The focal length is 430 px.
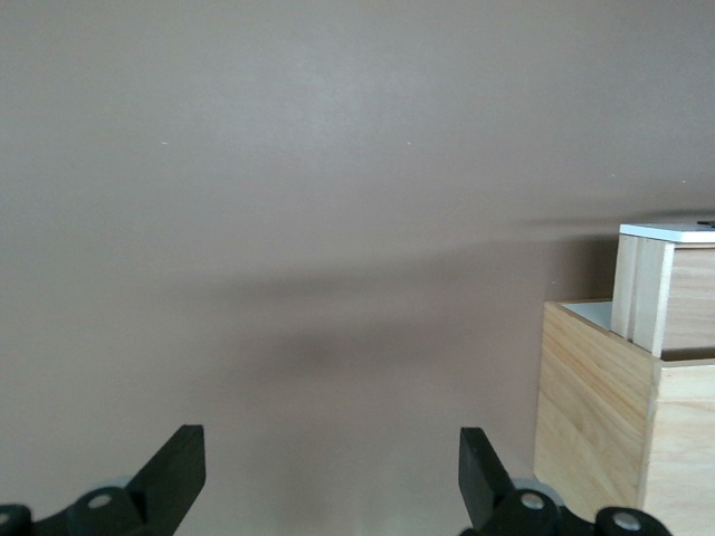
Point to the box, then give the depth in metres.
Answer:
[591, 424], 0.463 metres

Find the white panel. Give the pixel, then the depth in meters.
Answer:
[670,233], 0.368 meters

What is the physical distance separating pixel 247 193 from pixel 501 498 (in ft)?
1.459

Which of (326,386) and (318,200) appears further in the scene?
(326,386)

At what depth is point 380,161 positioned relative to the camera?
0.500 metres

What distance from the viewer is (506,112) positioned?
19.61 inches

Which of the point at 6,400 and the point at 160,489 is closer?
the point at 160,489

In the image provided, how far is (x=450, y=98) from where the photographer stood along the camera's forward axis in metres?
0.490

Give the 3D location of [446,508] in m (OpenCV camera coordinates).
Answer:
(0.123, 0.339, 0.619)

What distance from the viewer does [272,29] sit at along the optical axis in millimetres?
458

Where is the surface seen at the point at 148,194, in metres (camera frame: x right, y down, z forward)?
(-0.241, -0.088, 0.487)

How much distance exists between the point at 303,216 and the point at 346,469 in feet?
1.145

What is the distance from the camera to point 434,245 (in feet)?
1.731

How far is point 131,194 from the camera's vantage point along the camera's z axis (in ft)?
1.593

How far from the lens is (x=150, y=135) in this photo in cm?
47.3

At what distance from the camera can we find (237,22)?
454 millimetres

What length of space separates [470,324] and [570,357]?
0.121 meters

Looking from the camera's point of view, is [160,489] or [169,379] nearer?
[160,489]

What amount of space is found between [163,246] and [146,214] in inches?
1.55
